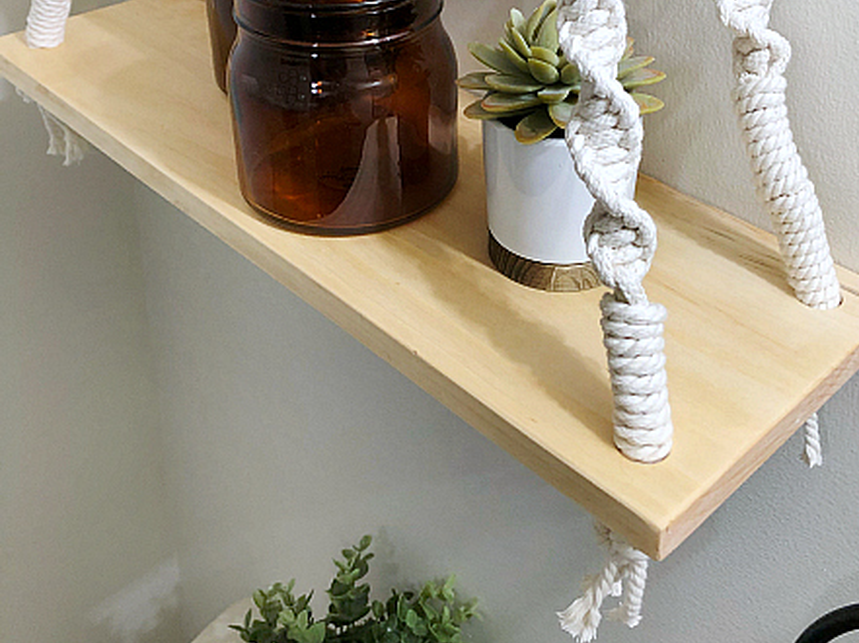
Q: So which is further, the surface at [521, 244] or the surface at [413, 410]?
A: the surface at [413, 410]
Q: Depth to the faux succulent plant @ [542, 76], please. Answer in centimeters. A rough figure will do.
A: 68 cm
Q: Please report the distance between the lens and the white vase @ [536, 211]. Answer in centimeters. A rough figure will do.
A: 69 cm
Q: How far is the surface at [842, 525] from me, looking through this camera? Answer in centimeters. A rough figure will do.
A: 76 cm
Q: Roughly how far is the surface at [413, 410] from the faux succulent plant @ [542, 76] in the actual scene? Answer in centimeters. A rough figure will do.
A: 39 cm
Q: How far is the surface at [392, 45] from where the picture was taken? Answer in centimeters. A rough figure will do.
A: 72 cm
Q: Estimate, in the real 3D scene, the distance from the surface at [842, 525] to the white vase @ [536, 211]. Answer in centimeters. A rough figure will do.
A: 22 cm
